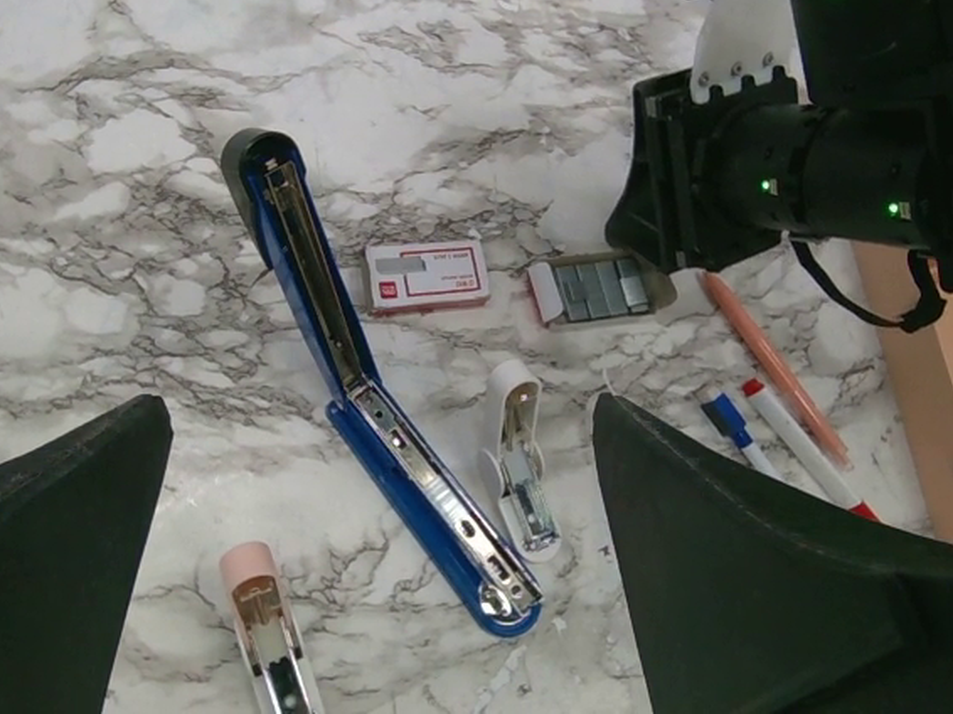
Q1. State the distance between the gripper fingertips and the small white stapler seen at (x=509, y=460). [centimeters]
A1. 24.4 cm.

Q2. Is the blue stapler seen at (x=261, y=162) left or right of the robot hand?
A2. Left.

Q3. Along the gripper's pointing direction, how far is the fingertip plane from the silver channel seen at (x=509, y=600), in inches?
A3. 1.7 in.

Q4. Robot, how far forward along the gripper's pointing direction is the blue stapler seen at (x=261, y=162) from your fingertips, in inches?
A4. 5.9 in.

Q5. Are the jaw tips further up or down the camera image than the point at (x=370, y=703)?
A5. Up.

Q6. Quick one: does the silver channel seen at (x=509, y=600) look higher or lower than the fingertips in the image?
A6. Lower.

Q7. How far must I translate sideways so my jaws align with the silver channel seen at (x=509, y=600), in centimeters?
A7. Right: 5.5 cm.

